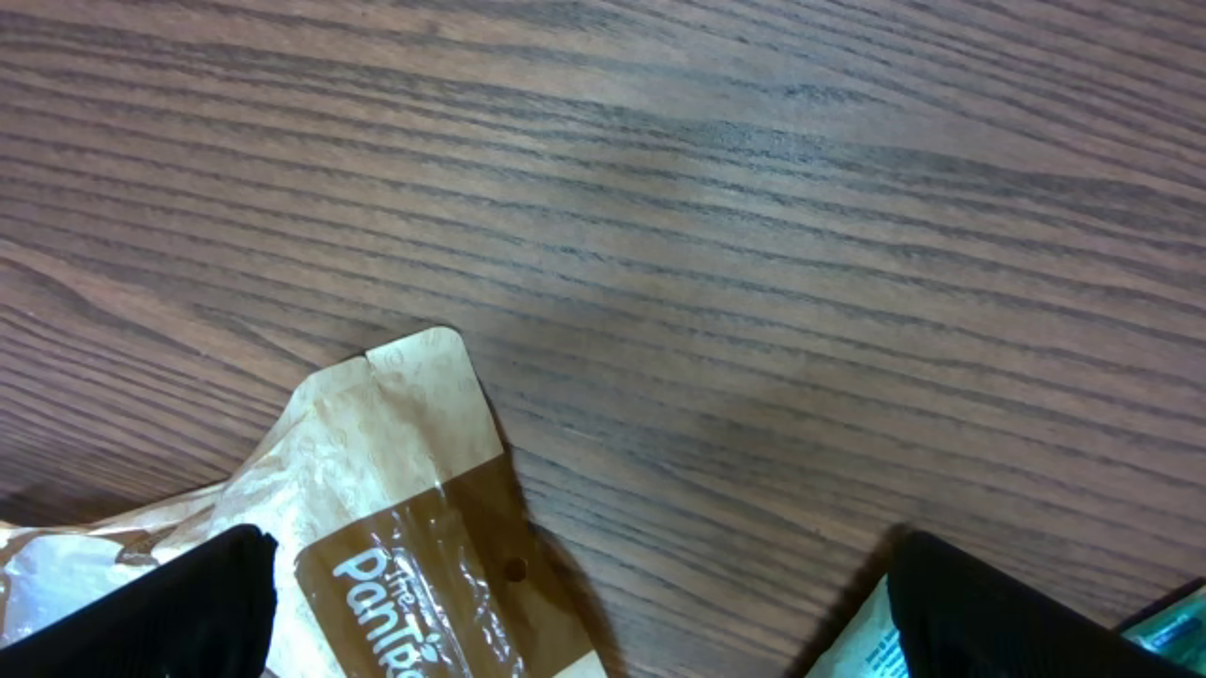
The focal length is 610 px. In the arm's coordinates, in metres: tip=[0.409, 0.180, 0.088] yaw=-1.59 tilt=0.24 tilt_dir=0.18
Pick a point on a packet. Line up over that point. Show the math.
Packet: at (421, 594)
Going straight down, the gripper lands at: (613, 392)
Offset right in the image ≈ -0.052 m
Offset up in the image ≈ -0.051 m
Image right, in the arm's axes = (cos(yaw), sin(yaw)) = (cos(-1.59), sin(-1.59)) = (-0.019, -1.000)
Image up, in the arm's axes = (-sin(yaw), cos(yaw)) = (1.000, -0.019)
Move = offset right * image right + offset up * image up = -0.052 * (-0.019, -1.000) + (-0.051) * (1.000, -0.019) = (-0.050, 0.053) m
Goal = tip + move = (0.409, 0.180) + (-0.050, 0.053) = (0.359, 0.233) m
Length of the move = sqrt((-0.050)^2 + 0.053^2) = 0.073 m
Lined up already (within 0.02 m)? 0.073 >= 0.02, so no
